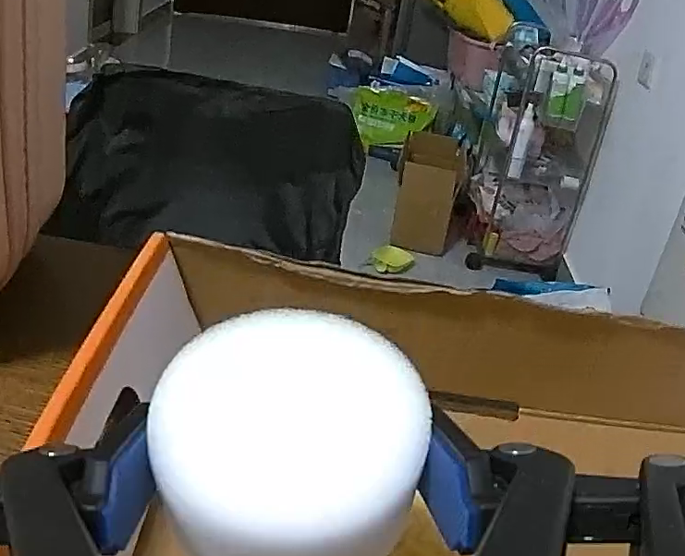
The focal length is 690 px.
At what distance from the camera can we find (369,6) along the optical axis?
4.029m

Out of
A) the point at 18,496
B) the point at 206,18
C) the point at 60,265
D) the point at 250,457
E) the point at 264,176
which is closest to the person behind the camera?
the point at 18,496

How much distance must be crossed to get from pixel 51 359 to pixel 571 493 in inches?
11.53

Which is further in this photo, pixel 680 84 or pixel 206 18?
pixel 206 18

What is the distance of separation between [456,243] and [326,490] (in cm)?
204.1

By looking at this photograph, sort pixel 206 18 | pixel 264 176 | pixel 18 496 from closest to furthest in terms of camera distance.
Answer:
pixel 18 496
pixel 264 176
pixel 206 18

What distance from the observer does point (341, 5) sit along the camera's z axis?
433.6 centimetres

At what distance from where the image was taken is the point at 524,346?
33.3cm

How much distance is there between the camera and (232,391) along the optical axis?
127 millimetres

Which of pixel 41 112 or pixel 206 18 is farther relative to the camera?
pixel 206 18

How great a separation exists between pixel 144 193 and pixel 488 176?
1179 mm

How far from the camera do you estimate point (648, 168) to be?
1.513 metres

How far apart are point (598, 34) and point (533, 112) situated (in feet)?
1.287

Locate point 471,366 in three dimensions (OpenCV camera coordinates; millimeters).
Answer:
(65, 44, 341)

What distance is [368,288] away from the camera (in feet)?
1.056

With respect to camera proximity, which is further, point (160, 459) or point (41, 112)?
point (41, 112)

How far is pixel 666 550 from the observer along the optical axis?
0.075m

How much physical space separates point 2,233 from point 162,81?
0.843 m

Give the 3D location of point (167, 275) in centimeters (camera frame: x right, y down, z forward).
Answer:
(-7.9, -0.1, 30.6)

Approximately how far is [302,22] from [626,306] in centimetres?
349.3

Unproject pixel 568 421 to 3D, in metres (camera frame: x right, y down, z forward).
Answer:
(0.122, 0.077, 0.353)

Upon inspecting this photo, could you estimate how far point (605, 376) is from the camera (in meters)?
0.340

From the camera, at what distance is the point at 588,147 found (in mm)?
1829
